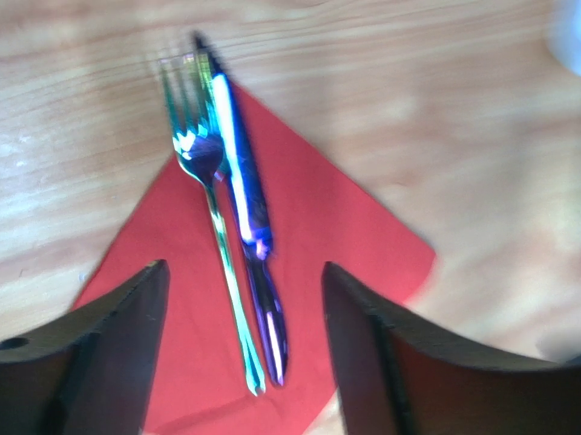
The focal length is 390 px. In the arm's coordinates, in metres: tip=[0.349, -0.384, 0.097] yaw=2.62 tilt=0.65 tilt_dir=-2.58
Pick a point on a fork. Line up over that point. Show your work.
Fork: at (196, 139)
Going straight down, the gripper lands at: (206, 222)
Error right in the image: about -0.004 m
Error up in the image: about 0.043 m
Image right, in the arm's axes = (cos(yaw), sin(yaw)) = (cos(2.62), sin(2.62)) = (-0.867, 0.498)
Image up, in the arm's axes = (-sin(yaw), cos(yaw)) = (-0.498, -0.867)
Move = error right * image right + error up * image up = -0.004 * (-0.867, 0.498) + 0.043 * (-0.498, -0.867) = (-0.018, -0.039) m
New position = tip + move = (0.349, -0.384) + (-0.018, -0.039) = (0.331, -0.423) m
Distance to move = sqrt((-0.018)^2 + (-0.039)^2) = 0.043 m
Lined up already (within 0.02 m)? 0.043 >= 0.02, so no
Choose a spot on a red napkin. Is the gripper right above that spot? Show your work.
Red napkin: at (334, 227)
Going straight down, the gripper lands at: (206, 222)
Error right in the image: about 0.078 m
Error up in the image: about -0.011 m
Image right, in the arm's axes = (cos(yaw), sin(yaw)) = (cos(2.62), sin(2.62)) = (-0.867, 0.498)
Image up, in the arm's axes = (-sin(yaw), cos(yaw)) = (-0.498, -0.867)
Move = error right * image right + error up * image up = 0.078 * (-0.867, 0.498) + (-0.011) * (-0.498, -0.867) = (-0.062, 0.048) m
New position = tip + move = (0.349, -0.384) + (-0.062, 0.048) = (0.287, -0.336) m
Distance to move = sqrt((-0.062)^2 + 0.048^2) = 0.078 m
Lined up (within 0.02 m)? 0.078 >= 0.02, so no
